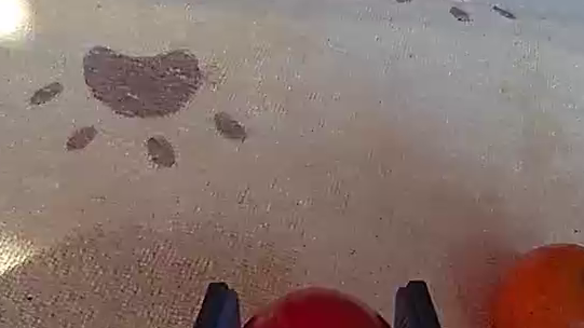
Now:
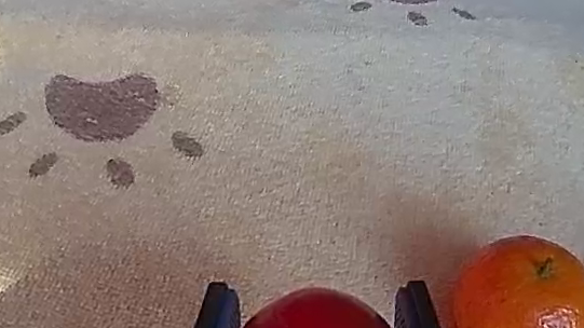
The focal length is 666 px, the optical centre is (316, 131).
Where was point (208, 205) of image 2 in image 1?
[252, 191]
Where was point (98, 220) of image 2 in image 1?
[139, 200]
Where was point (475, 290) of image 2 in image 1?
[520, 295]
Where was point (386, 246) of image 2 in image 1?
[429, 243]
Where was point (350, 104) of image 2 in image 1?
[393, 96]
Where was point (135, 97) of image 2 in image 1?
[176, 74]
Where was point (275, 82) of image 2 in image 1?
[319, 68]
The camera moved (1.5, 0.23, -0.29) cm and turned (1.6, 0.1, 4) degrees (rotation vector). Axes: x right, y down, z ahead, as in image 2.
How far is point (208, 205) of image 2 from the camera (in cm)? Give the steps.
Same point in image 1: (252, 191)
Lens distortion: small
With the camera's turn undone = (252, 191) rotated by (-1.6, -0.1, -4) degrees = (256, 214)
Disparity in x = 256 − 208 = 48 px
Pixels from centre = 256 − 316 = -60 px
Depth = (focal length × move right − pixels from centre × move ahead) ÷ disparity = (666 × 1.5 − (-60) × (-0.29)) ÷ 48 = (999 − 17.4) ÷ 48 = 981.6 ÷ 48 = 20.4 cm
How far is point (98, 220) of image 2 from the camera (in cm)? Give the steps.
Same point in image 1: (139, 200)
Lens distortion: too large to triangulate
Depth ≈ 19.0 cm
